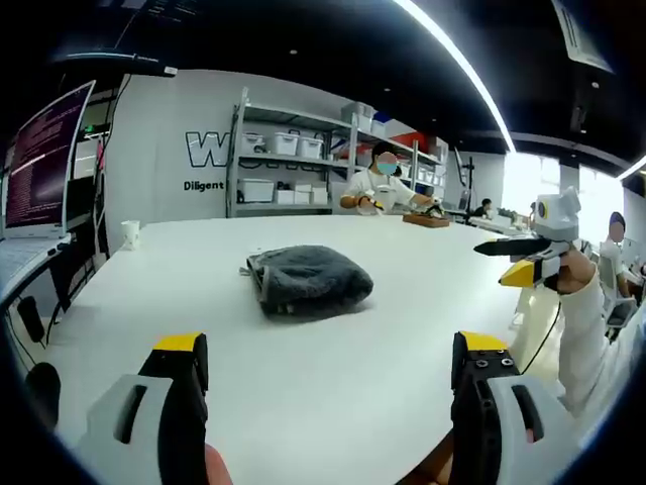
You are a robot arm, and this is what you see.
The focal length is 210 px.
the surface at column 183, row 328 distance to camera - 0.2 meters
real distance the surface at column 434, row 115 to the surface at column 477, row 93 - 1.3 meters
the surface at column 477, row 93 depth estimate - 2.3 meters
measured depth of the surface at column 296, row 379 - 0.2 meters
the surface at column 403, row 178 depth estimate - 3.6 meters
